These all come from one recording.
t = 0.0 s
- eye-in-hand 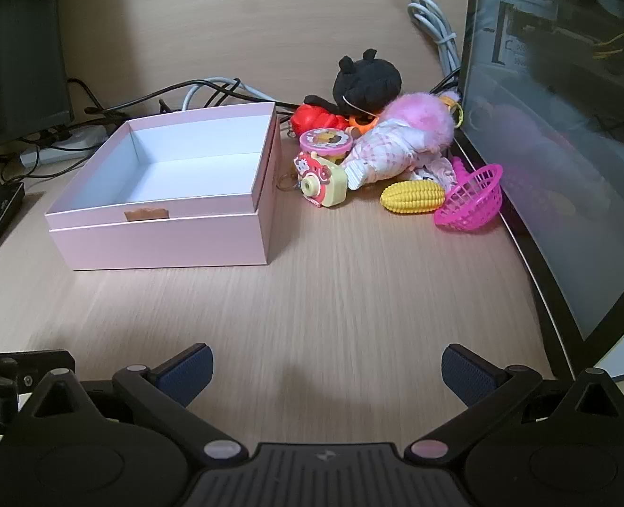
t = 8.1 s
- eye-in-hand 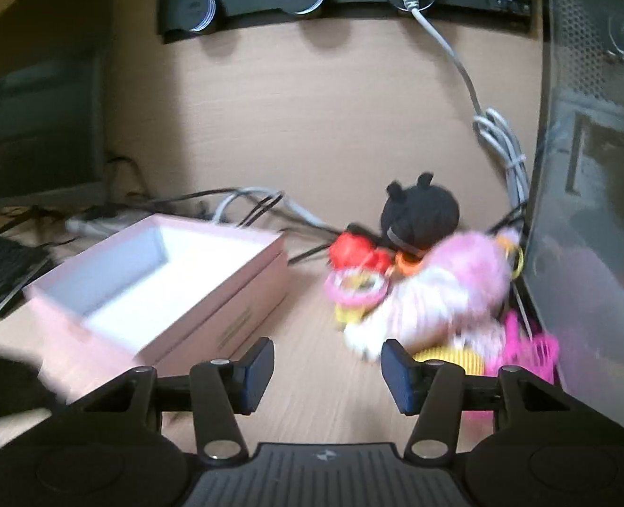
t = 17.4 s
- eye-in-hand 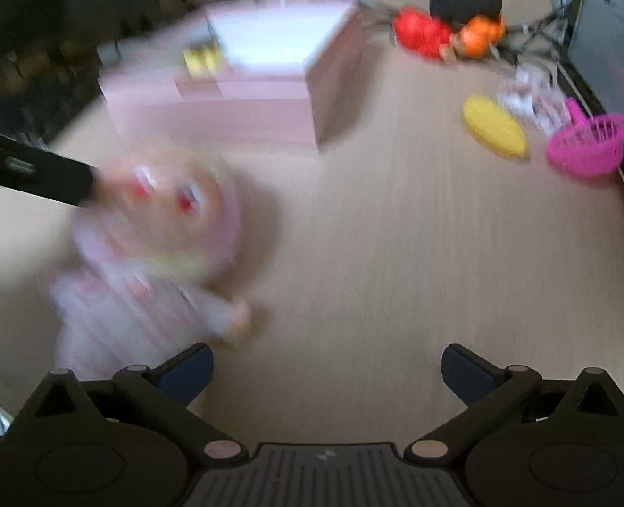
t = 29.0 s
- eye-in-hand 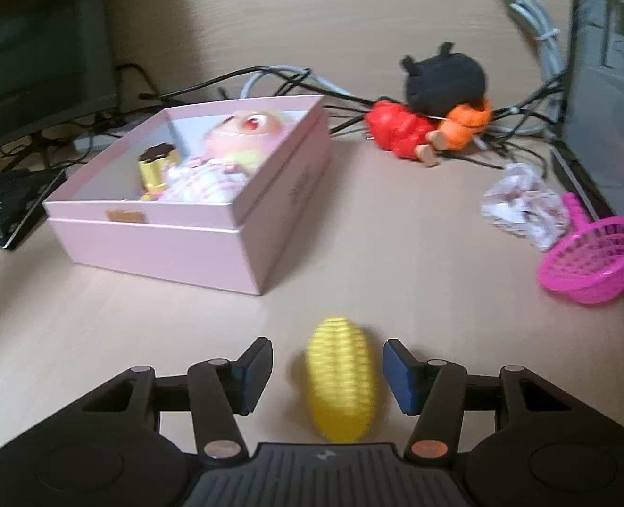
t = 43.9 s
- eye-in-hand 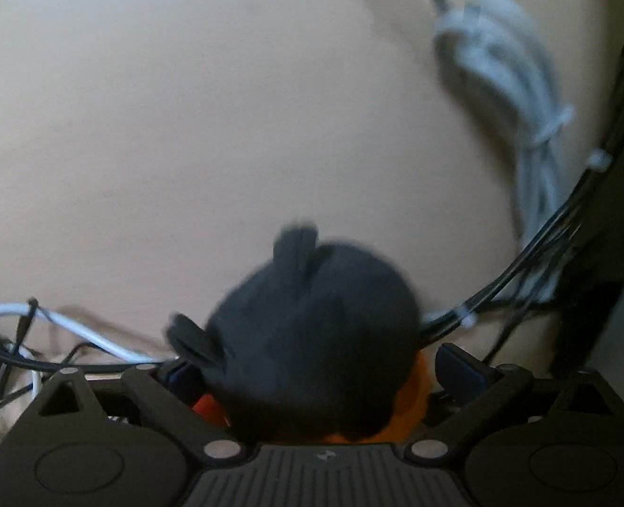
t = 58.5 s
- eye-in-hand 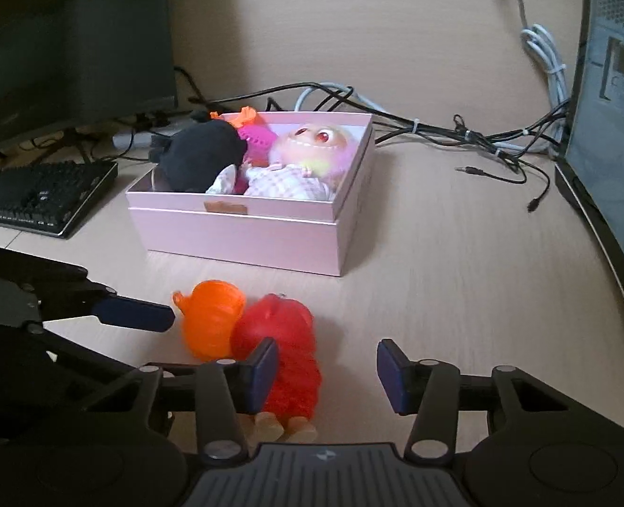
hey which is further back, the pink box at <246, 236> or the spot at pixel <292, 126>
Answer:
Checking the pink box at <246, 236> against the spot at pixel <292, 126>, the farther from the camera turns out to be the spot at pixel <292, 126>.
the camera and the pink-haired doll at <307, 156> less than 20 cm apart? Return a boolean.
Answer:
False
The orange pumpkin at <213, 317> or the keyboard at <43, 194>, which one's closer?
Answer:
From the camera's viewpoint, the closer of the keyboard at <43, 194> and the orange pumpkin at <213, 317> is the orange pumpkin.
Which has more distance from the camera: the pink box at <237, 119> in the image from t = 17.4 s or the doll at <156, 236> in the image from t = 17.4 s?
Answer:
In terms of distance to the camera, between the doll at <156, 236> in the image from t = 17.4 s and the pink box at <237, 119> in the image from t = 17.4 s the larger belongs to the pink box.
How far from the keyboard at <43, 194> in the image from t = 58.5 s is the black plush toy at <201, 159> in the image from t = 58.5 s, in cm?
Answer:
The real-world distance between the black plush toy at <201, 159> in the image from t = 58.5 s and the keyboard at <43, 194> in the image from t = 58.5 s is approximately 32.0 cm.
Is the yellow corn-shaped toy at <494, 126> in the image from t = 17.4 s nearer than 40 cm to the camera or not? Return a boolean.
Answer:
True
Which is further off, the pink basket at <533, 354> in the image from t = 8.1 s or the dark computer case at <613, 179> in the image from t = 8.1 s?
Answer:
Depth comparison of the pink basket at <533, 354> in the image from t = 8.1 s and the dark computer case at <613, 179> in the image from t = 8.1 s: the farther is the pink basket.
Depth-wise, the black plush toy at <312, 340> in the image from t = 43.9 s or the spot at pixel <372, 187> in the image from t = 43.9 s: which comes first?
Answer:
Of the black plush toy at <312, 340> in the image from t = 43.9 s and the spot at pixel <372, 187> in the image from t = 43.9 s, the shallower in depth is the black plush toy at <312, 340> in the image from t = 43.9 s.
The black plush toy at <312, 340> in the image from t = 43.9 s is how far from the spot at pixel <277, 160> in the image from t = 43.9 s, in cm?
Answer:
The distance from the spot at pixel <277, 160> in the image from t = 43.9 s to the black plush toy at <312, 340> in the image from t = 43.9 s is 10.0 cm.
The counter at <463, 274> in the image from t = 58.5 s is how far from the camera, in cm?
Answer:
The counter at <463, 274> in the image from t = 58.5 s has a depth from the camera of 27.0 cm.
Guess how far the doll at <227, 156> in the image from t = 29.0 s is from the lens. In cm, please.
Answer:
The doll at <227, 156> in the image from t = 29.0 s lies at roughly 26.5 cm from the camera.
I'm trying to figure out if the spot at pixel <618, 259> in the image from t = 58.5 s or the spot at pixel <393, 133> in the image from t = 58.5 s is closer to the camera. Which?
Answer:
The spot at pixel <618, 259> in the image from t = 58.5 s and the spot at pixel <393, 133> in the image from t = 58.5 s differ in depth, and the closer of them is the spot at pixel <618, 259> in the image from t = 58.5 s.
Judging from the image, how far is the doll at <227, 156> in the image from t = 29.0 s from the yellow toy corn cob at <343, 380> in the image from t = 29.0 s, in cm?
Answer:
The Euclidean distance from the doll at <227, 156> in the image from t = 29.0 s to the yellow toy corn cob at <343, 380> in the image from t = 29.0 s measures 19.8 cm.
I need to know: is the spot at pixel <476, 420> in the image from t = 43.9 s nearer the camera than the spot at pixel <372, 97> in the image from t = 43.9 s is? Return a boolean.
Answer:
True
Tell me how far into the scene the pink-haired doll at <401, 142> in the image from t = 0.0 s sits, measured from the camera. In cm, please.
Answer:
From the lens, the pink-haired doll at <401, 142> in the image from t = 0.0 s is about 31.4 cm away.
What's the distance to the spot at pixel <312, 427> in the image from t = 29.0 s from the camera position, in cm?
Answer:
The distance from the camera to the spot at pixel <312, 427> in the image from t = 29.0 s is 15.4 cm.
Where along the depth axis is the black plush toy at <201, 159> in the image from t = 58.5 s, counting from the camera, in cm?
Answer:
The black plush toy at <201, 159> in the image from t = 58.5 s sits 29.6 cm from the camera.
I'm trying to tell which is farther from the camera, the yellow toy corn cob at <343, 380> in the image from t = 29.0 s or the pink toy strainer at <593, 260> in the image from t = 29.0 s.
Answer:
Of the pair the yellow toy corn cob at <343, 380> in the image from t = 29.0 s and the pink toy strainer at <593, 260> in the image from t = 29.0 s, the one farther out is the pink toy strainer.
